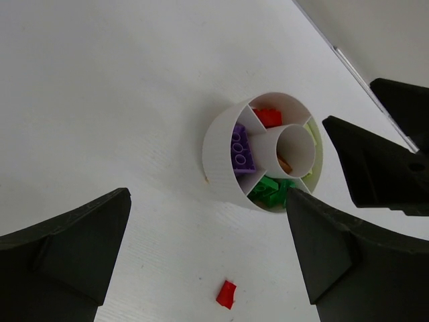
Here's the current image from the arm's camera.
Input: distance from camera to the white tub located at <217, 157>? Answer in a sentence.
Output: The estimated depth of the white tub located at <217, 157> from the camera is 30.4 cm.
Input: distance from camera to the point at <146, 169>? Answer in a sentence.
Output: The estimated depth of the point at <146, 169> from the camera is 33.2 cm.
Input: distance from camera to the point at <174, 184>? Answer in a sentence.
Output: The estimated depth of the point at <174, 184> from the camera is 34.9 cm.
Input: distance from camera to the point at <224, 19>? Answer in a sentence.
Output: The estimated depth of the point at <224, 19> from the camera is 39.4 cm.
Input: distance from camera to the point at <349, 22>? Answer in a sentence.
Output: The estimated depth of the point at <349, 22> from the camera is 49.3 cm.
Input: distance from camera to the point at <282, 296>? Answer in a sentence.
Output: The estimated depth of the point at <282, 296> from the camera is 43.3 cm.
